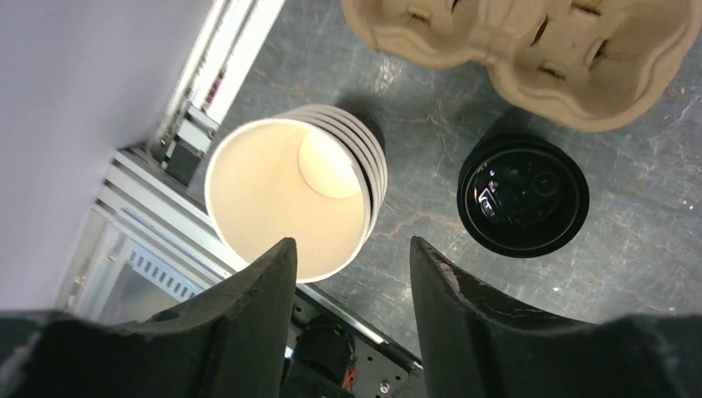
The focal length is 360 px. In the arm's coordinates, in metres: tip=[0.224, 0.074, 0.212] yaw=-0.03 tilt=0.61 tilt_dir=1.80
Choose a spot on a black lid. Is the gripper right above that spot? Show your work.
Black lid: at (522, 196)
Spot straight below the gripper: (392, 158)
Offset right in the image ≈ 0.107 m
Offset up in the image ≈ -0.016 m
Image right, in the arm's axes = (cos(yaw), sin(yaw)) = (cos(-0.03), sin(-0.03)) = (1.000, -0.030)
Image up, in the arm's axes = (-sin(yaw), cos(yaw)) = (0.030, 1.000)
Move = offset right · image right + offset up · image up = 0.107 · (1.000, -0.030) + (-0.016) · (0.030, 1.000) = (0.107, -0.019) m
New position = tip + move = (0.224, 0.074) + (0.107, -0.019) = (0.331, 0.055) m
Distance to move = √(0.107² + (-0.019)²) = 0.109 m
Lined up (within 0.02 m)? 0.109 ≥ 0.02, so no
